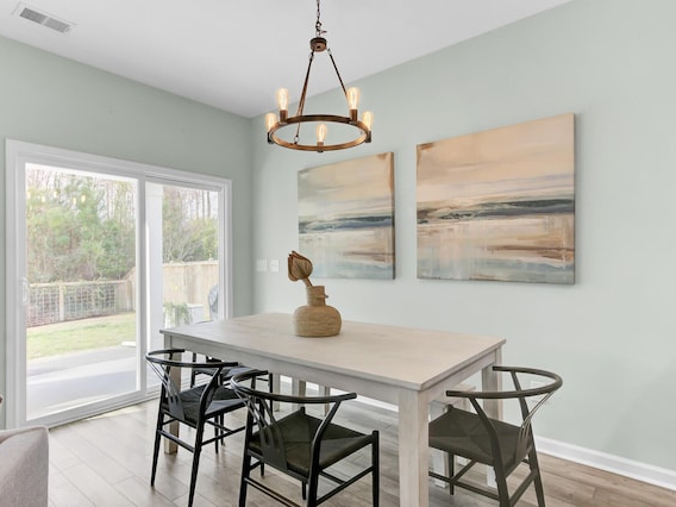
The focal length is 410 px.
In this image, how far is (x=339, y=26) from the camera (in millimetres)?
2669

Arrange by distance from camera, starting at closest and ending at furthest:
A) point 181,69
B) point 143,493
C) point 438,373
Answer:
point 438,373 → point 143,493 → point 181,69

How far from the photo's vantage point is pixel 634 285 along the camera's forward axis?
2279 mm

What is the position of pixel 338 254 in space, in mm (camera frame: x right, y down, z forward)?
(3, 5, 3574)

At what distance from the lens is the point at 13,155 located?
271 centimetres

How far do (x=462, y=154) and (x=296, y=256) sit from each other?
140cm

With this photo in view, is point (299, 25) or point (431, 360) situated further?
point (299, 25)

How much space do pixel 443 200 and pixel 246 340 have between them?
168 cm

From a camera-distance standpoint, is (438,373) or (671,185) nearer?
(438,373)

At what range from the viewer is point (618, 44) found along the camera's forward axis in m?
2.32

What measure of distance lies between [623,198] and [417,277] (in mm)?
1351

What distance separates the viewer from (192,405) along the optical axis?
7.10 ft

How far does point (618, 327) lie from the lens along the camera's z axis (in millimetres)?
2330

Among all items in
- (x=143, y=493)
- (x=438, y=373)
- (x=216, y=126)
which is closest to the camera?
(x=438, y=373)

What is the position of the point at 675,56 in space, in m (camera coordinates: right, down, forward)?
(1.73, -1.01, 2.17)

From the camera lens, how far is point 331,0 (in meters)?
2.39

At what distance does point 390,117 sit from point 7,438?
2968 millimetres

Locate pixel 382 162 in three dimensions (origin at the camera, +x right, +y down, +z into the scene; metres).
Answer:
(0.35, -0.72, 3.26)

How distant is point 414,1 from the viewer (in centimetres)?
242

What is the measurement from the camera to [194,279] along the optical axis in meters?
3.91

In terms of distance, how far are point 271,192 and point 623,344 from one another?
3131 mm

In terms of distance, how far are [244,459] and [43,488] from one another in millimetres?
727

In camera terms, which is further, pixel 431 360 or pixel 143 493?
pixel 143 493
